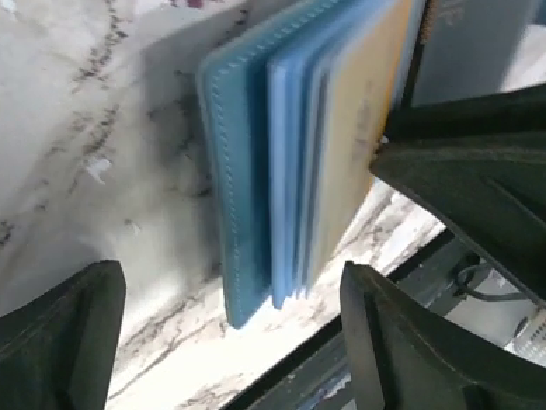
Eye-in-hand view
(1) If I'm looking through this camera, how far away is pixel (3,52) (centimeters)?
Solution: 9.9 cm, roughly.
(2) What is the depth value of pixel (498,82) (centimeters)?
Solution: Roughly 22.6 cm.
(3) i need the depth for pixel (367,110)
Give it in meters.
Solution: That's 0.165 m.
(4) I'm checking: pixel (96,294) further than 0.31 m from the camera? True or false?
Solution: False.
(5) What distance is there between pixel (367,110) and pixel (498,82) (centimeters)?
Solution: Close to 9.1 cm.
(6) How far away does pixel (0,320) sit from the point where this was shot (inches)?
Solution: 3.9 in or so.
